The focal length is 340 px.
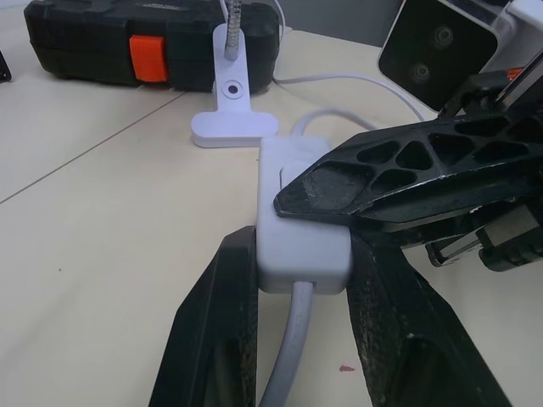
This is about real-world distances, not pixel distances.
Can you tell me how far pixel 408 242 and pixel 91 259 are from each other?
0.550ft

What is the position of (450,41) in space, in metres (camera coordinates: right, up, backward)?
(0.067, 0.061, -0.124)

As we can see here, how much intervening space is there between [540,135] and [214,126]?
0.223 meters

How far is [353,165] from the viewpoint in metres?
0.094

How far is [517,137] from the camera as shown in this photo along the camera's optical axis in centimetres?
9.5

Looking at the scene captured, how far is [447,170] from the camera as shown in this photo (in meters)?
0.085

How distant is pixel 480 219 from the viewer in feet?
0.361

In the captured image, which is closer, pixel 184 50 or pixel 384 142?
pixel 384 142

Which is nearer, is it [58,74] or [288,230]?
[288,230]

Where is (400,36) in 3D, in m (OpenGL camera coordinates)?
(0.053, 0.069, -0.136)

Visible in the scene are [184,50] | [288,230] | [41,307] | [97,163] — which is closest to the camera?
[288,230]

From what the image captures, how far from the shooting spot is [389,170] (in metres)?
0.090

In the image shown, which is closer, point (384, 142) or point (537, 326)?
point (384, 142)

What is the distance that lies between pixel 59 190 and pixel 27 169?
39mm

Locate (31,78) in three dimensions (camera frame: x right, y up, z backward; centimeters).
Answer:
(-25.0, 13.2, -34.4)

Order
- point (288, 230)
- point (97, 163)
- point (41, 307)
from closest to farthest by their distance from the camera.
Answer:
point (288, 230) < point (41, 307) < point (97, 163)

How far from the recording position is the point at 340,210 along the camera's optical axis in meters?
0.087

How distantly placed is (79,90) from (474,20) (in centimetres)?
34.6

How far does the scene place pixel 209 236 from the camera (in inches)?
8.12

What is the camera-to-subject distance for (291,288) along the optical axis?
8.6 cm

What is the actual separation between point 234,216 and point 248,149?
84 millimetres

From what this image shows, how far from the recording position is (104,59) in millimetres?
316

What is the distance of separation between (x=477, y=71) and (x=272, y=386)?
12.7 centimetres
